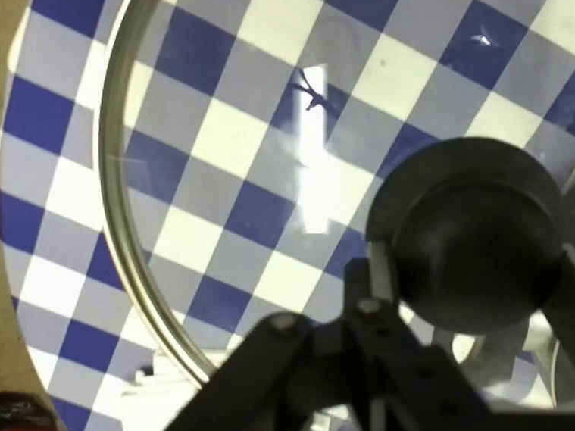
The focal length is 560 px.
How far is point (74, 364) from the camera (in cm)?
46.8
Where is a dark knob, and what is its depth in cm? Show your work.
Location: (474, 245)
Endpoints: (427, 146), (519, 320)
Size in pixels = sqrt((519 - 427)^2 + (320 - 146)^2) = 197 px
Real size: about 5.6 cm
Depth = focal length * real size / size in pixels = 560 * 5.6 / 197 = 15.9 cm
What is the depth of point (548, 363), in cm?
33.2
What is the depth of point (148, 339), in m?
0.46
